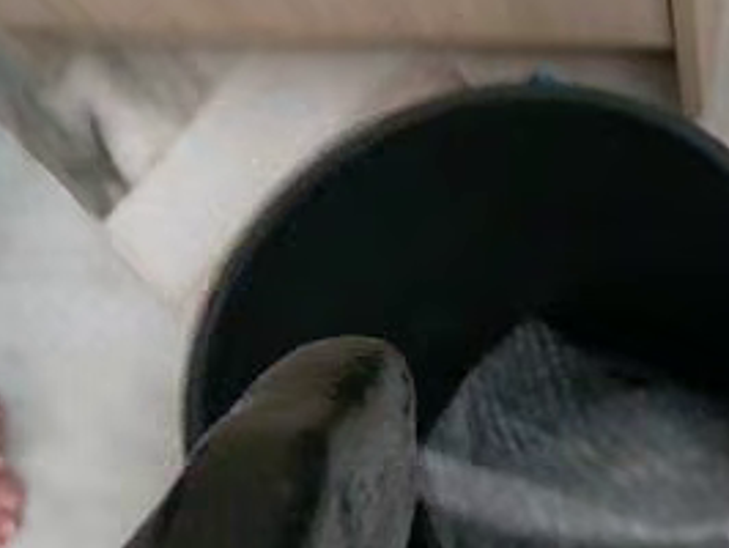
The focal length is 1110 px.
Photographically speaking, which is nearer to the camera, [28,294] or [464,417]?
[464,417]

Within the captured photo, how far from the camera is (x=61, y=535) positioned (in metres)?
0.840

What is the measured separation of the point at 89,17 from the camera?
38.45 inches

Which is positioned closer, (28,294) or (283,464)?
(283,464)

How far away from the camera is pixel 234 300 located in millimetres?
537

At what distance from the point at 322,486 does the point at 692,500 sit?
0.575 metres

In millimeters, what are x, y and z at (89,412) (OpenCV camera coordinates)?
(-200, 103, 868)

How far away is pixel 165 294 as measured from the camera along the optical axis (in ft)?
2.887

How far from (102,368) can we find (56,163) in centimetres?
18.5

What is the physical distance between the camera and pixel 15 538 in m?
0.853

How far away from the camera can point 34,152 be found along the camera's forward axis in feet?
3.177

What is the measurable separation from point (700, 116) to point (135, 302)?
0.445 meters

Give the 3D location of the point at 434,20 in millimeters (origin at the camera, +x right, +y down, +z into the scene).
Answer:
(54, -193, 863)

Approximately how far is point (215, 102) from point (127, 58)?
9.7 centimetres

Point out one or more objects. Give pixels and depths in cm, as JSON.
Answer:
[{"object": "black bin", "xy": [508, 398], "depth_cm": 67.6}, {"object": "trash", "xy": [576, 483], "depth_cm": 64.0}]

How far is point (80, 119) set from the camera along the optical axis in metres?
0.963

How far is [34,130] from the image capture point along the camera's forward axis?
38.42 inches
